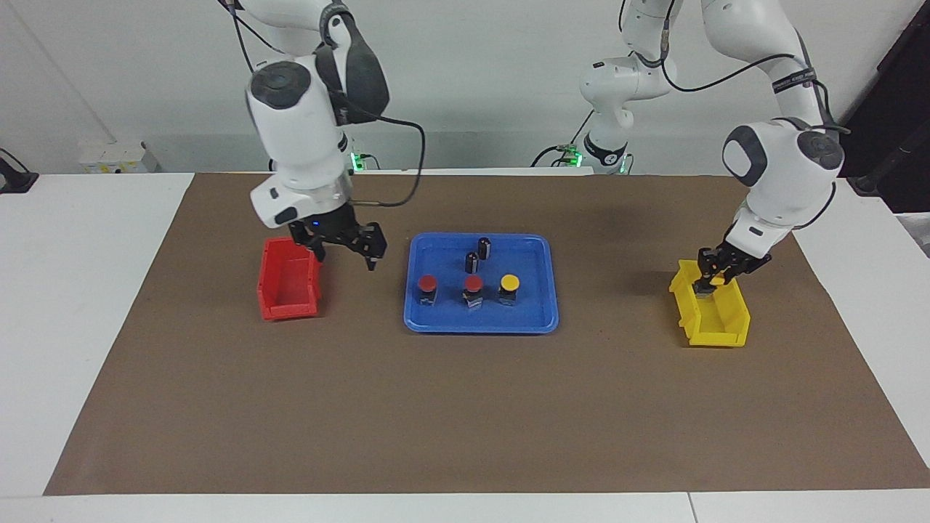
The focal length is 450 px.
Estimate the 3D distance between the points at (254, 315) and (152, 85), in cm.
125.1
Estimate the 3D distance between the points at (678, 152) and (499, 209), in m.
1.284
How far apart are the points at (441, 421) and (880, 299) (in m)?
1.057
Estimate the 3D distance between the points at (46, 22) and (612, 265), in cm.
195.1
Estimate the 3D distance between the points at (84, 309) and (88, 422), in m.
0.274
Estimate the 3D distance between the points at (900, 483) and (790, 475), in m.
0.201
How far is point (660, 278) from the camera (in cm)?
105.0
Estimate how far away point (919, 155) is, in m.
1.157
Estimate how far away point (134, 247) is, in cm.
107.8
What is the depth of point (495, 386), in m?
0.900
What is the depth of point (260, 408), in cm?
86.4
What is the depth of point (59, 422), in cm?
84.1
